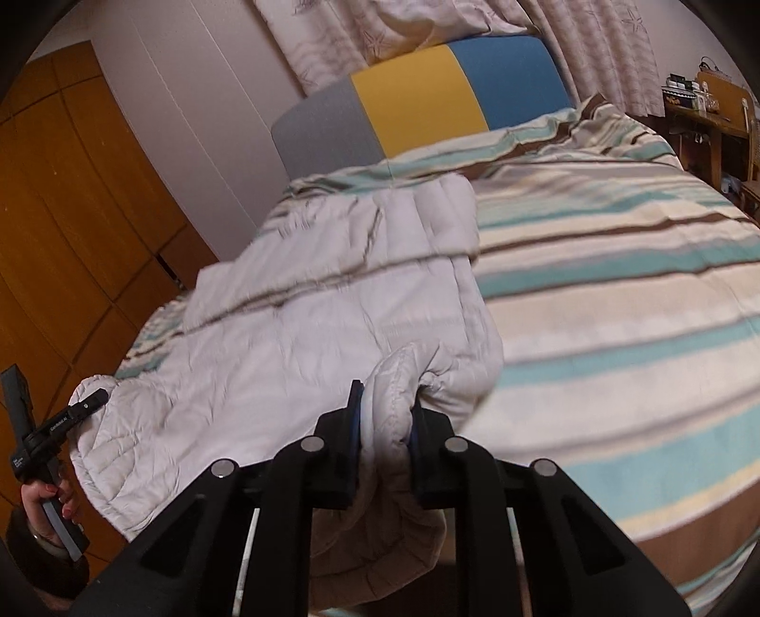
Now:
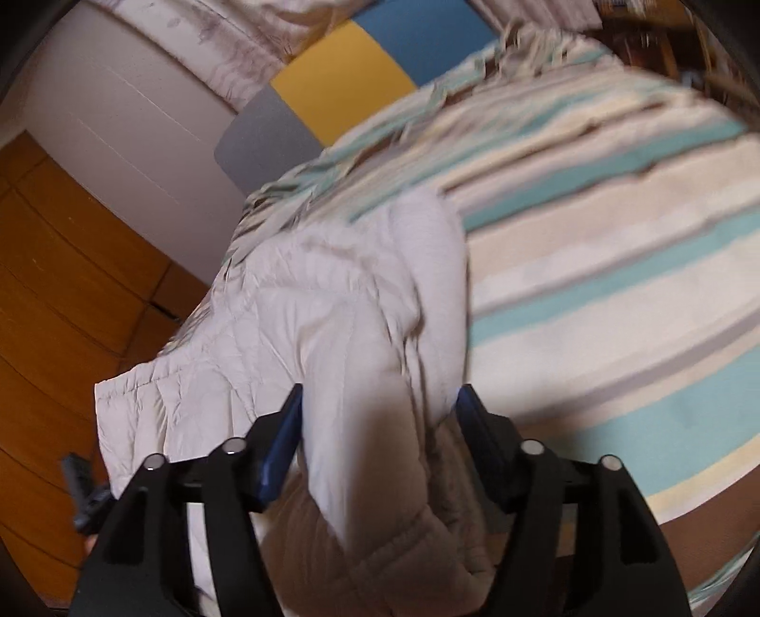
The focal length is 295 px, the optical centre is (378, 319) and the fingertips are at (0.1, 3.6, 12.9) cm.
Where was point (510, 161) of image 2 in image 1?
[603, 231]
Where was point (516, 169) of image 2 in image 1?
[608, 241]
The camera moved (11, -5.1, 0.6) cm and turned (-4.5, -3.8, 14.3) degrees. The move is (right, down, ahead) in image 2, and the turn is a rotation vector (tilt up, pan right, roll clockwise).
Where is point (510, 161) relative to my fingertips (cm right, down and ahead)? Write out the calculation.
Match in image 1: (603, 231)
Lens distortion: too large to triangulate
Depth ≈ 21.7 cm
Right of the camera ≈ 11.8 cm
Down from the camera ≈ -14.2 cm
Offset = (right, down, depth) − fingertips = (11.8, -14.2, 21.7) − (0.1, 3.6, 12.9) = (11.7, -17.8, 8.8) cm
Between the fingers? no
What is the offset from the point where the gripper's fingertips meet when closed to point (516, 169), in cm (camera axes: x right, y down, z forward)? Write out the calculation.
Match in image 1: (608, 241)
Lens distortion: too large to triangulate
Depth ≈ 21.1 cm
Right of the camera ≈ 11.9 cm
Down from the camera ≈ -13.0 cm
Offset = (right, down, depth) − fingertips = (11.9, -13.0, 21.1) − (0.1, 3.6, 12.9) = (11.8, -16.6, 8.2) cm
Between the fingers? no
